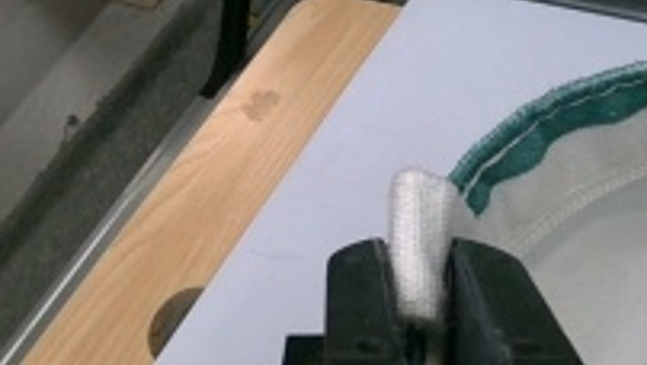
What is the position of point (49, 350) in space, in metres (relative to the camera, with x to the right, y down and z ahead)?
(-0.157, 0.097, 0.393)

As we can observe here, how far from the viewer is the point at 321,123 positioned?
0.402 m

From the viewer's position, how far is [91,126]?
1.418m

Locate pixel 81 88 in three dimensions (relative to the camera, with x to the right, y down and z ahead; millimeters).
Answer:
(-504, -193, 1492)

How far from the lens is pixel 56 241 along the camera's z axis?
4.194ft

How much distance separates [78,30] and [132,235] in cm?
131.1

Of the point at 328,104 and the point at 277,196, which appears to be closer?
the point at 277,196

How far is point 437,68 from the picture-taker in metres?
0.400

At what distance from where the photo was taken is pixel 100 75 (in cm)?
149.5

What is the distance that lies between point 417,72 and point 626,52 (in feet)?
0.363

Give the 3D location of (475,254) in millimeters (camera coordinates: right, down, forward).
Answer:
(21, 10, 97)

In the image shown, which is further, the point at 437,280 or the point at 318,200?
the point at 318,200

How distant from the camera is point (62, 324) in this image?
1.319ft

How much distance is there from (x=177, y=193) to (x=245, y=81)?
0.092 meters

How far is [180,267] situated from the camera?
0.400 m

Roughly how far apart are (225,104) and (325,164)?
0.112 meters

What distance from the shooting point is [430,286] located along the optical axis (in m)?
0.098

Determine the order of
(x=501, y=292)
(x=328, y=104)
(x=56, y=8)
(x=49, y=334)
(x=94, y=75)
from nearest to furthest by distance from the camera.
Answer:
(x=501, y=292)
(x=49, y=334)
(x=328, y=104)
(x=94, y=75)
(x=56, y=8)

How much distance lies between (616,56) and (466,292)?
0.319 m

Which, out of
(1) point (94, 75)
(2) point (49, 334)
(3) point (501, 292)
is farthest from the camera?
(1) point (94, 75)

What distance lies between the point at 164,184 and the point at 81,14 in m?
1.330

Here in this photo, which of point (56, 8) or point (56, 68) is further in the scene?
point (56, 8)

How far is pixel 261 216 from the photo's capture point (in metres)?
0.378
